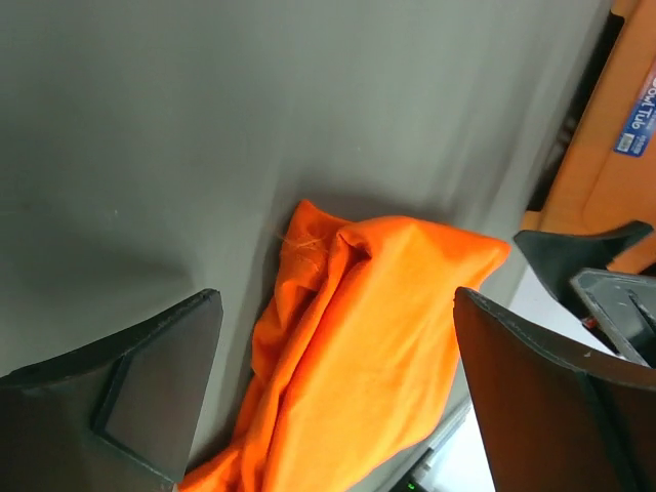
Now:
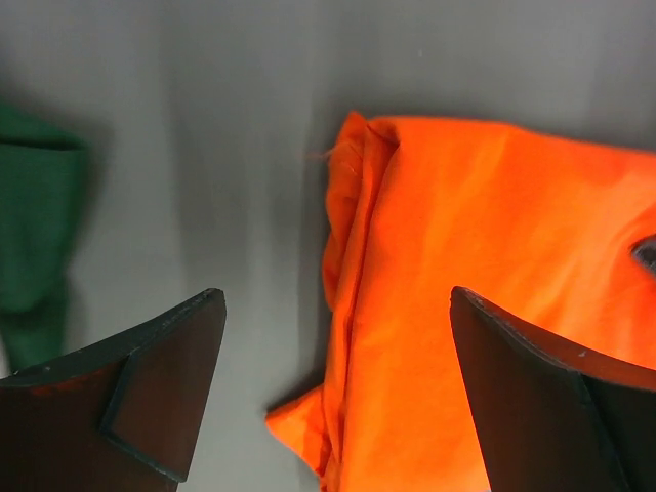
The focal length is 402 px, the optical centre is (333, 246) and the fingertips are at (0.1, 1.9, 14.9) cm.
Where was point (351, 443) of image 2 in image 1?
out of view
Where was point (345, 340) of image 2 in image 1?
[277, 406]
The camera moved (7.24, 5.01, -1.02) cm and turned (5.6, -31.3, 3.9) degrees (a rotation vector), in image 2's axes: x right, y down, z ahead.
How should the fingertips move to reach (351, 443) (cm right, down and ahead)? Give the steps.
In image 1: out of view, so can't triangulate
Estimated depth ~ 18.1 cm
Right of the camera = (x - centre x) * depth / focal length = (351 - 333) * 18.1 / 402 = 0.8 cm
Down from the camera = (y - centre y) * depth / focal length = (443 - 246) * 18.1 / 402 = 8.9 cm
From the fingertips = (right, down, depth) - fingertips = (0.8, 8.9, 18.1) - (0.1, 1.9, 14.9) = (0.7, 7.0, 3.2) cm
Between the fingers? no
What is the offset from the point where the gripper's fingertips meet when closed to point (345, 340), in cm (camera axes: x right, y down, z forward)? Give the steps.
In image 1: (277, 406)
Lens distortion: small
Corrected for the turn = (277, 406) rotated by (-5.6, 31.3, -3.9) degrees = (525, 467)
Parallax in x = 525 - 345 = 180 px
Pixels from centre = 525 - 333 = 192 px
Depth = (focal length * move right - pixels from centre * move ahead) / parallax = (402 * 7.24 - 192 * (-1.02)) / 180 = (2910.48 - (-195.84)) / 180 = 3106.32 / 180 = 17.3 cm
Right of the camera = (x - centre x) * depth / focal length = (345 - 333) * 17.3 / 402 = 0.5 cm
Down from the camera = (y - centre y) * depth / focal length = (340 - 246) * 17.3 / 402 = 4.0 cm
From the fingertips = (right, down, depth) - fingertips = (0.5, 4.0, 17.3) - (0.1, 1.9, 14.9) = (0.4, 2.1, 2.4) cm
Between the fingers? no
